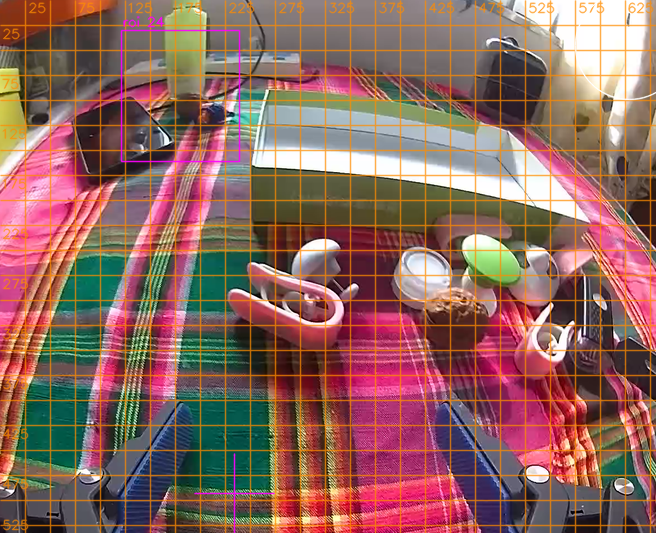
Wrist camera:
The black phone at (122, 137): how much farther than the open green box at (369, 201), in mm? Roughly 56mm.
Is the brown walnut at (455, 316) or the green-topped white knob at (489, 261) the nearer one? The brown walnut.
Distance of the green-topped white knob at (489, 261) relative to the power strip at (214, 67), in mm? Roughly 434mm.
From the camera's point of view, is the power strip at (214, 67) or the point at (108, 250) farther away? The power strip at (214, 67).
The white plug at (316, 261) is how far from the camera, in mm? Roughly 146mm.
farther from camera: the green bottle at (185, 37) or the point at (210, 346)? The green bottle at (185, 37).
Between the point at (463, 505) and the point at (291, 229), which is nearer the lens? The point at (463, 505).
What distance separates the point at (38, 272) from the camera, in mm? Roughly 146mm.
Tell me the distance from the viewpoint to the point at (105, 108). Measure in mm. Roughly 281mm.
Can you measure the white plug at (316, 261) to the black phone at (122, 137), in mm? Roughly 223mm.
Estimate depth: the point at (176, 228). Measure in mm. Roughly 182mm.
